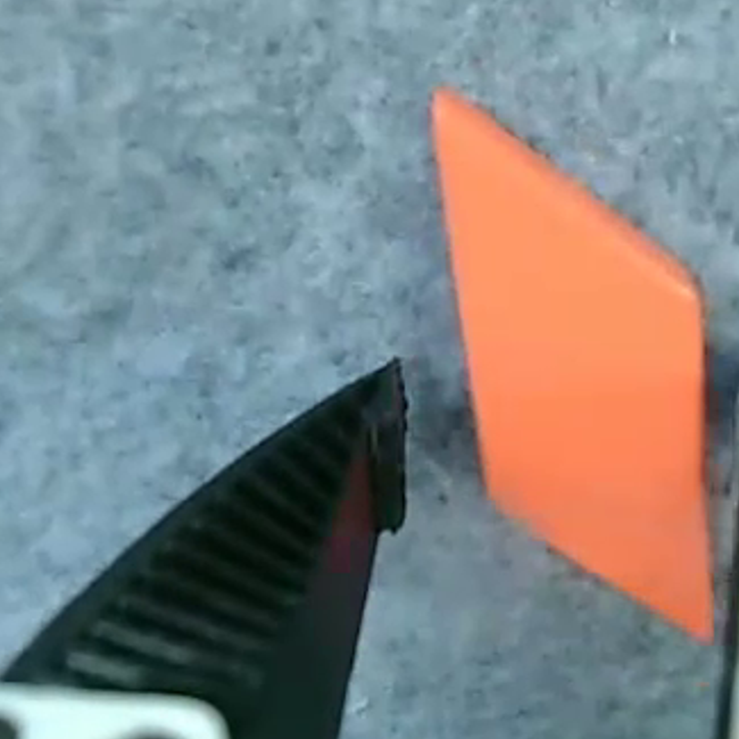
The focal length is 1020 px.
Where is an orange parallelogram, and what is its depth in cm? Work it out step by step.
Position in the image: (578, 314)
Endpoints: (469, 379), (701, 347)
Size in pixels = √((701 − 469)² + (379 − 347)²) = 234 px
Physical size ≈ 2.6 cm
Distance from the camera = focal length × physical size ÷ size in pixels = 1020 × 2.6 ÷ 234 = 11.3 cm
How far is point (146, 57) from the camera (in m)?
0.11
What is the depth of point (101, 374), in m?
0.12
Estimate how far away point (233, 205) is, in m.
0.11
